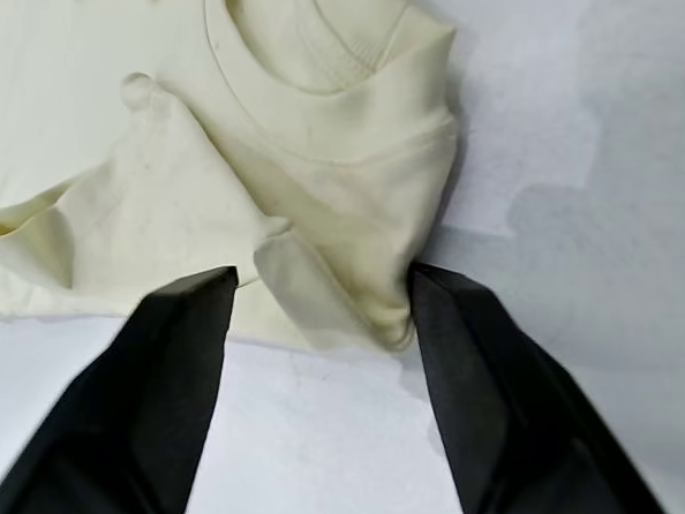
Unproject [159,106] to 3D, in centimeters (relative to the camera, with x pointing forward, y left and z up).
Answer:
(15.2, 7.7, 6.3)

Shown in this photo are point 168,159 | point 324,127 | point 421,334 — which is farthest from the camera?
point 168,159

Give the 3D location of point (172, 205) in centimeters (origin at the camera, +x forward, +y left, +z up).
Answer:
(15.0, 7.2, 2.1)

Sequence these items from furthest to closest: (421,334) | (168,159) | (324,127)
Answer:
(168,159), (324,127), (421,334)

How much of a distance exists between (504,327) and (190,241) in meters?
0.12

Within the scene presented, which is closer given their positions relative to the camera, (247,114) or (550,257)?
(550,257)

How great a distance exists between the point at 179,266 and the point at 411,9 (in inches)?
4.87

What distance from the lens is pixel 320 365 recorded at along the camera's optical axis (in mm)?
128

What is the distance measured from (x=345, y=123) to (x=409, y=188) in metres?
0.03

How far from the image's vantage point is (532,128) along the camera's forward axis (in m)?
0.09

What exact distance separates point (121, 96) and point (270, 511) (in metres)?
0.19

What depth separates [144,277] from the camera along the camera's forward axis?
0.16m

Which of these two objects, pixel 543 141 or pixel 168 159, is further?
pixel 168 159

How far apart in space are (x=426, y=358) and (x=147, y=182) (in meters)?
0.14

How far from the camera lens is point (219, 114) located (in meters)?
0.13

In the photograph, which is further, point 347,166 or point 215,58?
point 215,58

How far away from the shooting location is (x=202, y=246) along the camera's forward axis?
0.464 ft

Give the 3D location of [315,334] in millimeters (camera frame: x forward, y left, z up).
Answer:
(99, 8, -22)

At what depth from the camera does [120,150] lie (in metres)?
0.17

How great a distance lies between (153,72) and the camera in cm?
15.6

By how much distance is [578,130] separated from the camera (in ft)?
0.28

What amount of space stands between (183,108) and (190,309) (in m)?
0.10

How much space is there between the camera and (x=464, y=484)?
65mm
